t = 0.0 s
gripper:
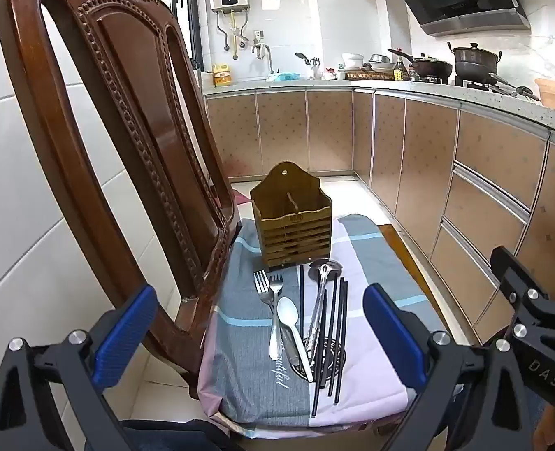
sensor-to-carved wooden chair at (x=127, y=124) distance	0.237 m
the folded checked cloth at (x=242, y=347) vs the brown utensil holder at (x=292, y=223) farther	the brown utensil holder
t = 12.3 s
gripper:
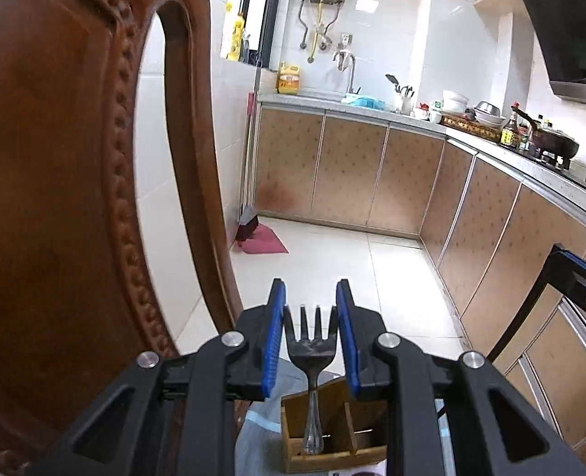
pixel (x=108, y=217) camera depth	0.141 m
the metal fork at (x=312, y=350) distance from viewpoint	0.106 m
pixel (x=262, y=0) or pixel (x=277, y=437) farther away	pixel (x=262, y=0)
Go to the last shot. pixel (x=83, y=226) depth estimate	0.123 m
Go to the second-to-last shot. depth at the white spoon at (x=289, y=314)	0.415 m
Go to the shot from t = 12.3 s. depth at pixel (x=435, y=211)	1.597 m
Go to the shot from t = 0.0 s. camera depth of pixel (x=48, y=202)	0.387 m
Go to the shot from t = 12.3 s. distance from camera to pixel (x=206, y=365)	0.070 m
